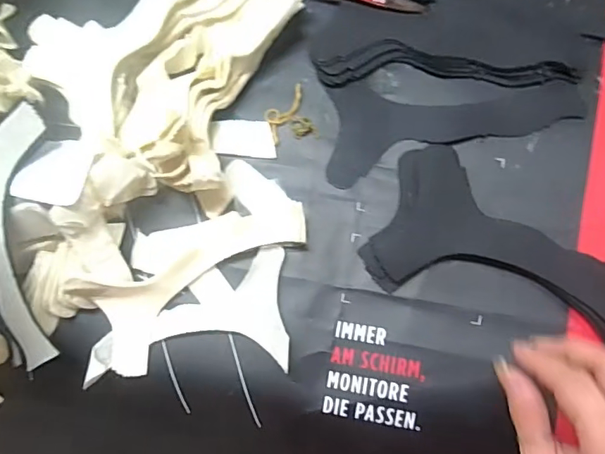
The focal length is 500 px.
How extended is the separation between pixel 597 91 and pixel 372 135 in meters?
0.164

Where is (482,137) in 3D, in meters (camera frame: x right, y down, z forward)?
(0.133, -0.063, 0.391)

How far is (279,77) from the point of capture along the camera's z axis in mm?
423

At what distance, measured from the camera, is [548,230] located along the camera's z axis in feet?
1.203

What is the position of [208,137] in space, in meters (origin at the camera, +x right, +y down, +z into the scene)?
(-0.073, -0.067, 0.397)

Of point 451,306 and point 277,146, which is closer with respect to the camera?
point 451,306

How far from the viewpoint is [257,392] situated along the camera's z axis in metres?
0.369

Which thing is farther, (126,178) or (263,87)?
(263,87)

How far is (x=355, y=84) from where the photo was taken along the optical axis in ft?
1.338

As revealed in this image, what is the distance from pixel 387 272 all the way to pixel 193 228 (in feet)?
0.500

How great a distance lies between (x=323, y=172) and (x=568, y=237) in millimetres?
183

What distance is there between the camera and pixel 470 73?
0.399 meters

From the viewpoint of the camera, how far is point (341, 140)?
40.2cm

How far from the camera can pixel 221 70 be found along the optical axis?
397mm

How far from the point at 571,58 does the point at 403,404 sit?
0.922 feet

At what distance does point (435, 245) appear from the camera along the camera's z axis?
1.227 ft

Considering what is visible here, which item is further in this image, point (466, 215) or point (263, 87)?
point (263, 87)

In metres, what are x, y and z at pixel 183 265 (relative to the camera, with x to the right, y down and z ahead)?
(-0.092, 0.031, 0.382)

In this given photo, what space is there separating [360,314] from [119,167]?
0.206 m

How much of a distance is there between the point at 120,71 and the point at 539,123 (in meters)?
0.314

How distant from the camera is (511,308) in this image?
36.5 cm
